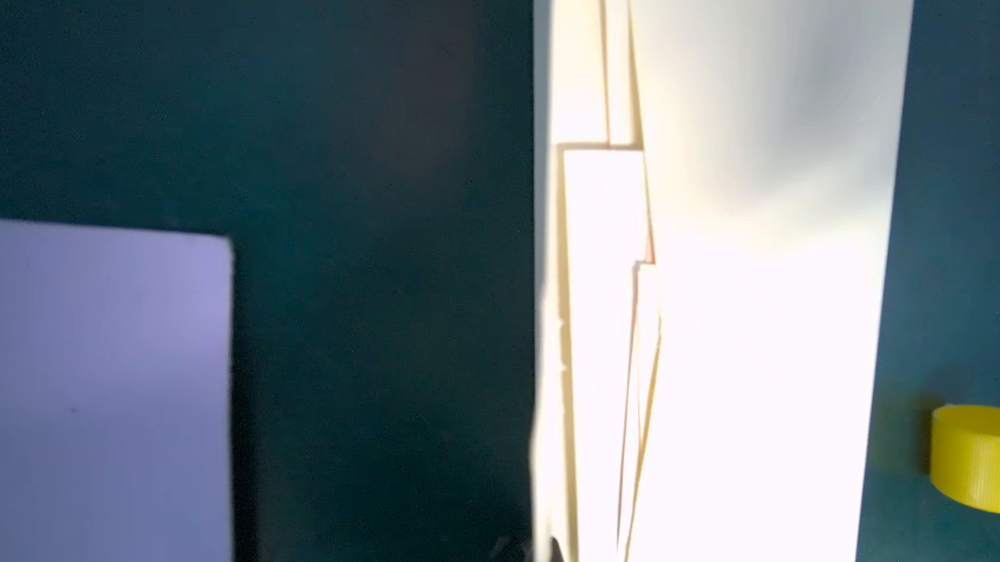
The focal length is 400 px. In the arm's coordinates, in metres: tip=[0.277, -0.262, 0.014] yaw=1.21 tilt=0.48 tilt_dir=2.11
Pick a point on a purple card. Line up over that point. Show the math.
Purple card: pixel (95, 426)
Where the gripper would land: (535, 534)
Error right in the picture ≈ -0.080 m
Error up in the picture ≈ 0.034 m
Picture right, in the arm's axes = (cos(yaw), sin(yaw)) = (cos(1.21), sin(1.21)) = (0.353, 0.936)
Picture up, in the arm's axes = (-sin(yaw), cos(yaw)) = (-0.936, 0.353)
Move = error right × picture right + error up × picture up = -0.080 × (0.353, 0.936) + 0.034 × (-0.936, 0.353) = (-0.060, -0.063) m
Target = tip + move = (0.277, -0.262) + (-0.060, -0.063) = (0.217, -0.325) m
Length of the move = √((-0.060)² + (-0.063)²) = 0.087 m
Lined up before the move (within 0.02 m)? 0.087 ≥ 0.02, so no
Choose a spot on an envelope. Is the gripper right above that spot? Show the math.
Envelope: pixel (744, 364)
Where the gripper would land: (535, 534)
Error right in the picture ≈ 0.059 m
Error up in the picture ≈ 0.035 m
Picture right, in the arm's axes = (cos(yaw), sin(yaw)) = (cos(1.21), sin(1.21)) = (0.353, 0.936)
Picture up, in the arm's axes = (-sin(yaw), cos(yaw)) = (-0.936, 0.353)
Move = error right × picture right + error up × picture up = 0.059 × (0.353, 0.936) + 0.035 × (-0.936, 0.353) = (-0.012, 0.068) m
Target = tip + move = (0.277, -0.262) + (-0.012, 0.068) = (0.265, -0.194) m
Length of the move = √((-0.012)² + 0.068²) = 0.069 m
Lined up (within 0.02 m)? 0.069 ≥ 0.02, so no
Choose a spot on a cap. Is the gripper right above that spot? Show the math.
Cap: pixel (991, 460)
Where the gripper would land: (535, 534)
Error right in the picture ≈ 0.143 m
Error up in the picture ≈ 0.005 m
Picture right, in the arm's axes = (cos(yaw), sin(yaw)) = (cos(1.21), sin(1.21)) = (0.353, 0.936)
Picture up, in the arm's axes = (-sin(yaw), cos(yaw)) = (-0.936, 0.353)
Move = error right × picture right + error up × picture up = 0.143 × (0.353, 0.936) + 0.005 × (-0.936, 0.353) = (0.046, 0.136) m
Target = tip + move = (0.277, -0.262) + (0.046, 0.136) = (0.323, -0.126) m
Length of the move = √(0.046² + 0.136²) = 0.144 m
Lined up (within 0.02 m)? 0.144 ≥ 0.02, so no
